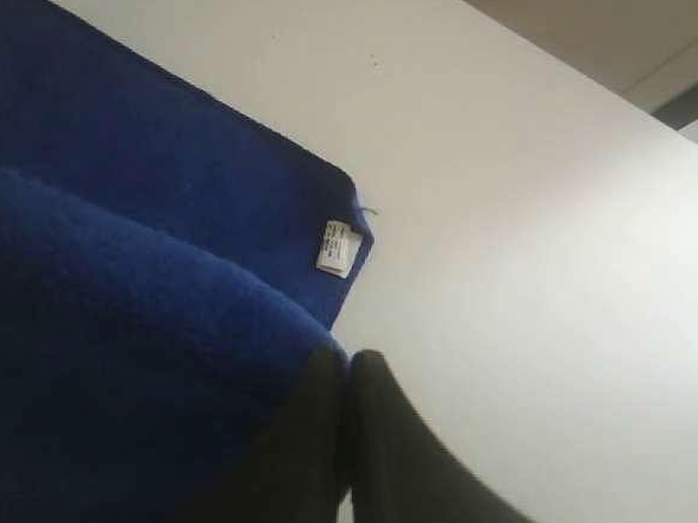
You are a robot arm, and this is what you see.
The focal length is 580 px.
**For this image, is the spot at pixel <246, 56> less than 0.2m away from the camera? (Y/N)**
N

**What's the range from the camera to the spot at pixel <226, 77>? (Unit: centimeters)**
32.2cm

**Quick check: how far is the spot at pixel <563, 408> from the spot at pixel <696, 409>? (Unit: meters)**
0.100m

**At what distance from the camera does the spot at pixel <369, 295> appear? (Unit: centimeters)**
30.7cm

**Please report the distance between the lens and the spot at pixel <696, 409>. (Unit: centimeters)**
36.3cm

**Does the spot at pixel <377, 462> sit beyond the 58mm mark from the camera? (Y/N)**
Y

